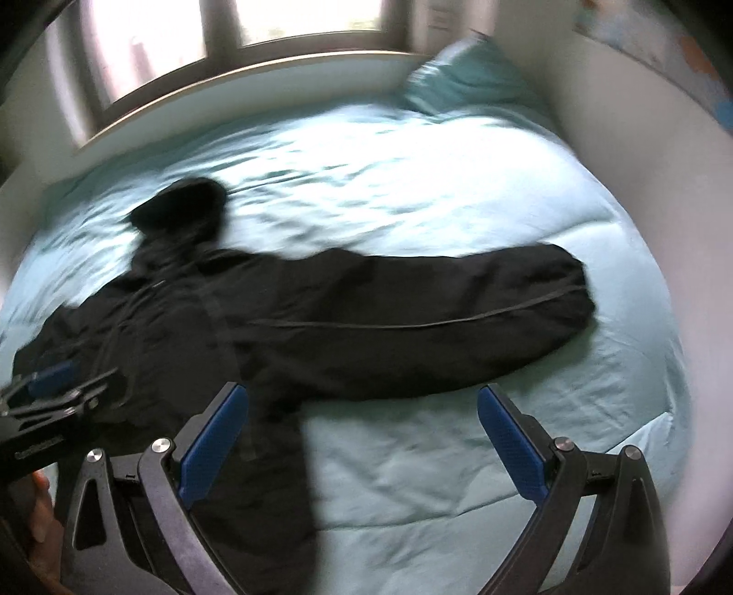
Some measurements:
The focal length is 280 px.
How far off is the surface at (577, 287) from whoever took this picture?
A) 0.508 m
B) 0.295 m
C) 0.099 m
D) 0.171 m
B
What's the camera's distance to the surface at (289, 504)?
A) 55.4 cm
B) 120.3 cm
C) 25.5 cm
C
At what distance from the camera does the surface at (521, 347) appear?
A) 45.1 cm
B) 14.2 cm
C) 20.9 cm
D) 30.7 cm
D
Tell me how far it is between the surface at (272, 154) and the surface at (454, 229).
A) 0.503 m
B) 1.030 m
A
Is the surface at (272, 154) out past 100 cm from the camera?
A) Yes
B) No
B
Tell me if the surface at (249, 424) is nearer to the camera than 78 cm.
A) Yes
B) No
A
